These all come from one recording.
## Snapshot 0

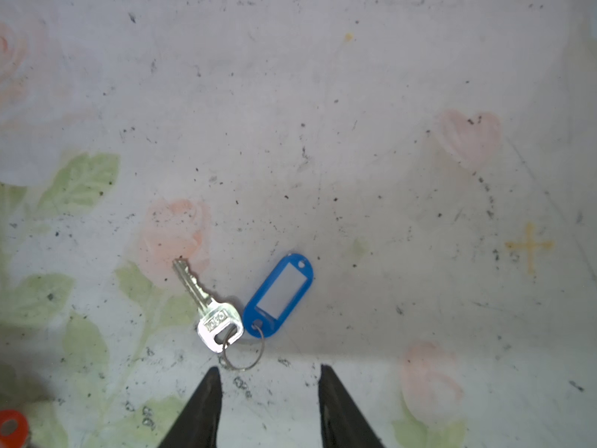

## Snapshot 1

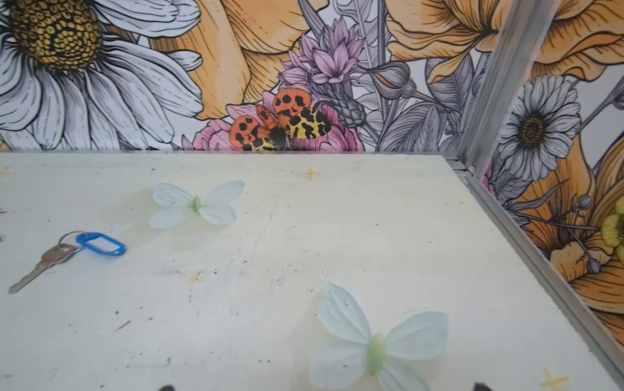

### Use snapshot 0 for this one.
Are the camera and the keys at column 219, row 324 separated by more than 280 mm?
No.

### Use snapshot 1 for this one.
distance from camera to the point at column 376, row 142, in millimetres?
Measured from the camera, the point at column 376, row 142 is 485 mm away.

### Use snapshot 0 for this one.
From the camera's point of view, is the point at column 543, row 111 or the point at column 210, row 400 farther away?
From the camera's viewpoint, the farther of the point at column 210, row 400 and the point at column 543, row 111 is the point at column 543, row 111.

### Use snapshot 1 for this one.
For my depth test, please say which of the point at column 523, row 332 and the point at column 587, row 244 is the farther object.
Of the two, the point at column 523, row 332 and the point at column 587, row 244, the farther is the point at column 587, row 244.

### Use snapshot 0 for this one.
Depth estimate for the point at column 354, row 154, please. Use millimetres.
In camera coordinates, the point at column 354, row 154 has a depth of 151 mm.

